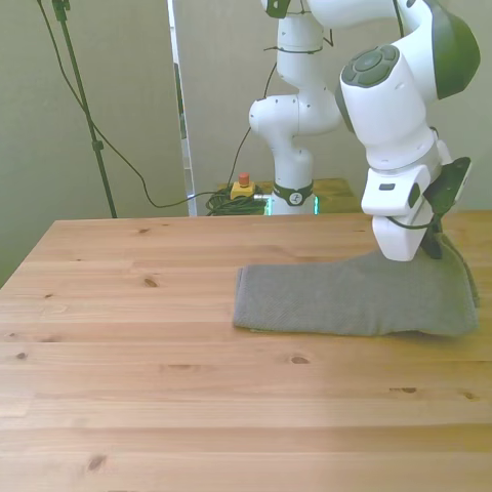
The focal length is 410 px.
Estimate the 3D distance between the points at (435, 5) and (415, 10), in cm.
2.5
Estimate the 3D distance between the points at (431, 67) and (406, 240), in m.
0.22
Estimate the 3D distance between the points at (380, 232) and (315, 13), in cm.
40.5
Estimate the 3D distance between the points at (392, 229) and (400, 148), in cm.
10.4
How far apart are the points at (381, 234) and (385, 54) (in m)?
0.22
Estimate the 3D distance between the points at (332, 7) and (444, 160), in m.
0.30
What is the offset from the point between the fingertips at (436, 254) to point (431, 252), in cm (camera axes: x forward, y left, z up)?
-1.0, 1.4, 0.4
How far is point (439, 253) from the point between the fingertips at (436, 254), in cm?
2.0
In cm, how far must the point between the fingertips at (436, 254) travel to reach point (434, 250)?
2.5
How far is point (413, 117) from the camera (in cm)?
48.0
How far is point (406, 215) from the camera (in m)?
0.52
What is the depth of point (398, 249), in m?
0.55
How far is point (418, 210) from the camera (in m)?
0.57
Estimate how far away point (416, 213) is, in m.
0.56
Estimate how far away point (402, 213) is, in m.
0.51
